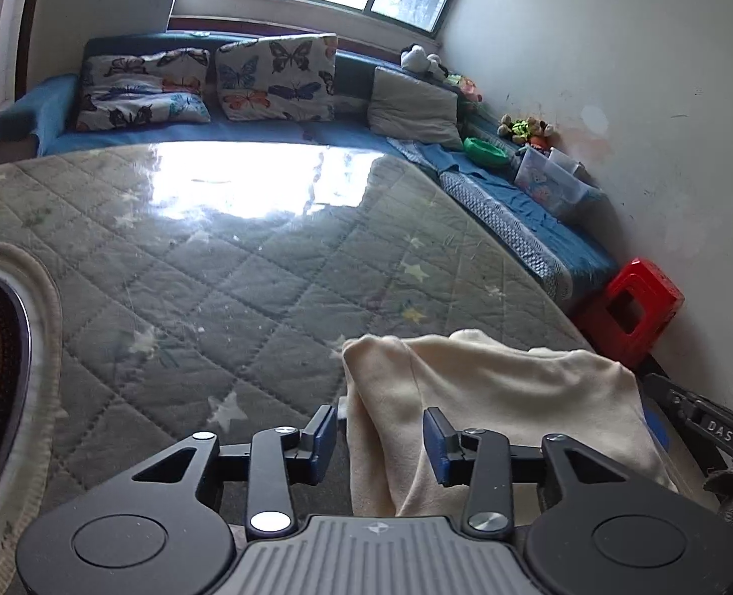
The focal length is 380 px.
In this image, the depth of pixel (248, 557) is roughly 47 millimeters.
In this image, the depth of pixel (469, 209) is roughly 1548 millimeters.
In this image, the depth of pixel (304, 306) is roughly 262 millimeters.
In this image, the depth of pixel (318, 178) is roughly 430 millimeters.
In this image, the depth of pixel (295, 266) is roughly 293 millimeters.
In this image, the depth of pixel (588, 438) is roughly 215 millimeters.
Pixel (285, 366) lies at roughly 217 millimeters from the camera.
